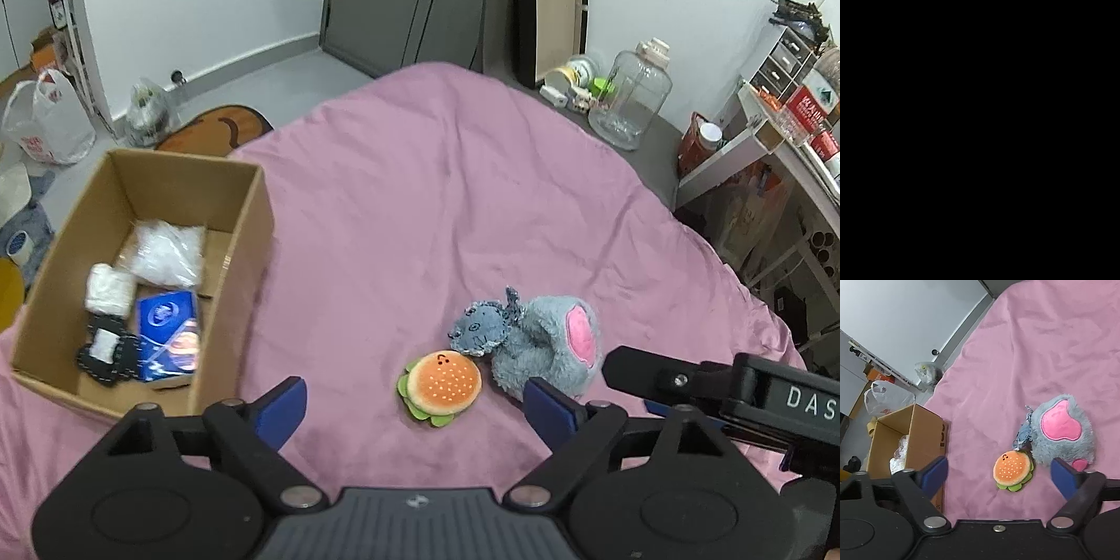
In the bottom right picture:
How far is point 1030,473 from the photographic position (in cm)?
29.1

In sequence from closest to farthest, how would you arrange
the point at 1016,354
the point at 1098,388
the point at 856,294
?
the point at 1098,388
the point at 1016,354
the point at 856,294

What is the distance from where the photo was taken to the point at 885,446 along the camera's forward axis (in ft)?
1.579

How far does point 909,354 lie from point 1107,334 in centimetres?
130.5

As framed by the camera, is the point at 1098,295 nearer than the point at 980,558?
No

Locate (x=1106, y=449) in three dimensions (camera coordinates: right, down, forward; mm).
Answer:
(155, 39, 235)

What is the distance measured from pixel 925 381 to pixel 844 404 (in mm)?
1546

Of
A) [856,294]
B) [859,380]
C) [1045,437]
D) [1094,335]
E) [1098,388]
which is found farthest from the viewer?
[859,380]

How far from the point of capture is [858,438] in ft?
6.637

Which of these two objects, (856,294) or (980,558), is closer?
(980,558)

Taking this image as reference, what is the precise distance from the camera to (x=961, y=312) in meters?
1.460

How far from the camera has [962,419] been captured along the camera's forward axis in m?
0.441

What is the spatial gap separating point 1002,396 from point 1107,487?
0.325 meters

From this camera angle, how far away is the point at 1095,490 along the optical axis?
0.072 m

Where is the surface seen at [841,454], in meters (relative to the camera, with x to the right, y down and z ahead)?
(-1.729, 0.444, 2.268)

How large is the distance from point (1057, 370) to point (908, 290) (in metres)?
1.266

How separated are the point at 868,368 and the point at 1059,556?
7.076 feet

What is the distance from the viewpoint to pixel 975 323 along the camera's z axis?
1525 mm

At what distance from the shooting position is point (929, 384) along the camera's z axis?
1364 mm

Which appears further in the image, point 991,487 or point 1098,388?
point 991,487

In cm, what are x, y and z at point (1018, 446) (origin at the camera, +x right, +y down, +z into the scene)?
(5.1, 3.6, 28.7)

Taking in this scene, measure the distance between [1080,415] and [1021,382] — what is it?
0.169 meters

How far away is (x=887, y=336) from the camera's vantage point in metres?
1.224
